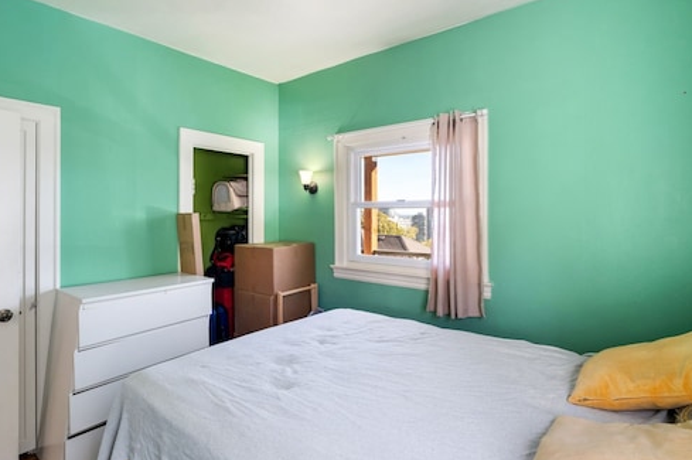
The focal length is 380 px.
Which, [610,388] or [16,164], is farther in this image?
[16,164]

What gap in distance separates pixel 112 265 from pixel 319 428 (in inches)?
83.8

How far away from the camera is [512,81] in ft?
7.85

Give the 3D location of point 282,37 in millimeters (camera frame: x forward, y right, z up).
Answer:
(2762, -473, 1434)

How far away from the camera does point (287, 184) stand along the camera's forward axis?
3.70 m

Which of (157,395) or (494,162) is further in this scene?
(494,162)

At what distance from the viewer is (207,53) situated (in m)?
3.03

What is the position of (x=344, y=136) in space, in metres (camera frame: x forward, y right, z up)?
(3.21, -0.01, 0.81)

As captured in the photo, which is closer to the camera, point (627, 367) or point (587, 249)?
point (627, 367)

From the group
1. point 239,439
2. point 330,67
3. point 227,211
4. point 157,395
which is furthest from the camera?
point 227,211

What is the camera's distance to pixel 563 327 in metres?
2.28

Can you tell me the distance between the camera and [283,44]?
2.88 meters

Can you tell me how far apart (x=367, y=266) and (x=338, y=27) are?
1.82m

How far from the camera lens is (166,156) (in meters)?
2.91

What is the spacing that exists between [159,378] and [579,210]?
7.74 ft

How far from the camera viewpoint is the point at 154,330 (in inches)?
94.9

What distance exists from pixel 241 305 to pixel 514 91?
2680mm

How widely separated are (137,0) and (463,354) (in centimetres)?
276

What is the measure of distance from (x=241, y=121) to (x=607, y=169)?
9.36ft

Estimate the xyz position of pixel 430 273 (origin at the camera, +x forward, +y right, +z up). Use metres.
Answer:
(2.71, 0.61, -0.31)

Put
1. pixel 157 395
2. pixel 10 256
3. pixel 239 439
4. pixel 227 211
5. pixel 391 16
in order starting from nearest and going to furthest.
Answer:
pixel 239 439 < pixel 157 395 < pixel 10 256 < pixel 391 16 < pixel 227 211

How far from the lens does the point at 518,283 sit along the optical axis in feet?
7.98

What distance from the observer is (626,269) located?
2.08 metres
